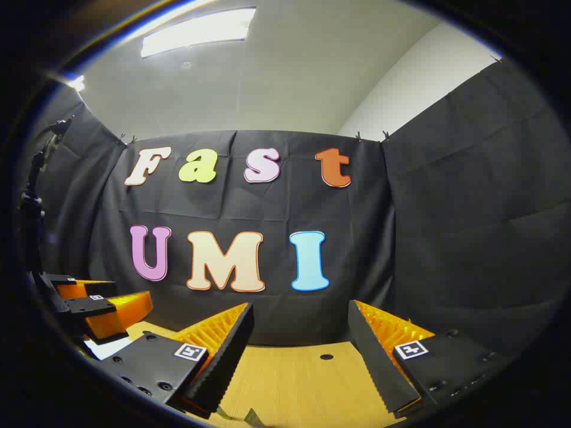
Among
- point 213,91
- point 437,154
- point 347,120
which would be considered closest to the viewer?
point 437,154

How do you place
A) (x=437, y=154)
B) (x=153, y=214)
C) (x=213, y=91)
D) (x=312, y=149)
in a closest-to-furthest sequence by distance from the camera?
(x=437, y=154)
(x=153, y=214)
(x=312, y=149)
(x=213, y=91)

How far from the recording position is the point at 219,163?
3.311ft

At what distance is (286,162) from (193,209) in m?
0.582

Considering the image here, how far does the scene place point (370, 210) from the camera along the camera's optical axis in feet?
3.137

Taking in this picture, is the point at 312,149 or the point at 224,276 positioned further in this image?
the point at 312,149

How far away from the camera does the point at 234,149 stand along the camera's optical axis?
105.4cm

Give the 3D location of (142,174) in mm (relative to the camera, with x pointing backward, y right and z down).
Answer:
(-953, -939, -295)

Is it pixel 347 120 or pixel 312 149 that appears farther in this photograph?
pixel 347 120

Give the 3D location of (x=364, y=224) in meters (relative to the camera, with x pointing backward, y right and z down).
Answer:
(-0.923, 0.411, 0.064)

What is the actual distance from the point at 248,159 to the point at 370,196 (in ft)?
2.415

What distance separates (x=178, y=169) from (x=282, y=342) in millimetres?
1189

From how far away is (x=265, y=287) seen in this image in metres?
0.790

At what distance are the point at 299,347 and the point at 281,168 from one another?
1.079m

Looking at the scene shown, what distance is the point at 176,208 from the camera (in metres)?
0.886

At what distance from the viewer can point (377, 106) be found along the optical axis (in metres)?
1.482

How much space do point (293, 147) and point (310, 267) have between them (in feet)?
2.561

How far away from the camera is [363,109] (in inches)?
70.78

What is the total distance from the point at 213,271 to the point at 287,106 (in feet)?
7.625

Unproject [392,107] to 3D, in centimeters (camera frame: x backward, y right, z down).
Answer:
(-124.2, 92.4, -109.2)

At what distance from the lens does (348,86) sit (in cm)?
167.8

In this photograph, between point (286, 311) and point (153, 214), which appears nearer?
point (286, 311)

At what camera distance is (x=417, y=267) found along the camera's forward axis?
0.727 metres
